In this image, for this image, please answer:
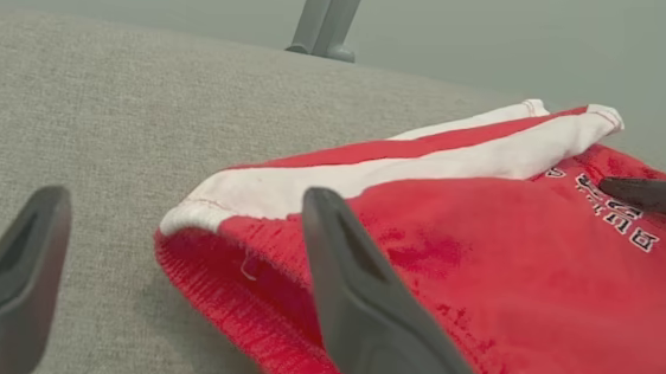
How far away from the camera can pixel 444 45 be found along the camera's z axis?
2.348 feet

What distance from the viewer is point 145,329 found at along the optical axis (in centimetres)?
17.3

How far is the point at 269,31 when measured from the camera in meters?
0.651

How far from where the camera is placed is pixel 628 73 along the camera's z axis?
2.641 feet

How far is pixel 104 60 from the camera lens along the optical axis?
0.282 meters

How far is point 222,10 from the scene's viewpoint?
2.013 ft

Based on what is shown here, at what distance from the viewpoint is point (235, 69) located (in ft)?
1.059

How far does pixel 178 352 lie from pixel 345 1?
1.780 feet

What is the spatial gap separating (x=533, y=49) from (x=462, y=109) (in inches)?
16.44

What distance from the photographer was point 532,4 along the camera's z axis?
0.706 meters

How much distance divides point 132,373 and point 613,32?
73.8cm

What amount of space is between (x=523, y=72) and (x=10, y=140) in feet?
2.178

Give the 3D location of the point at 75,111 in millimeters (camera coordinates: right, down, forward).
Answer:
(-113, -34, 241)

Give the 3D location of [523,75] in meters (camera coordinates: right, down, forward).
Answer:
(0.217, -0.133, 0.768)

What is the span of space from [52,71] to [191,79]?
0.235 feet

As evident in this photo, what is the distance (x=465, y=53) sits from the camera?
2.400ft

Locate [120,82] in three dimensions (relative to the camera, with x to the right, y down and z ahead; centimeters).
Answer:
(-10.2, -5.2, 27.1)
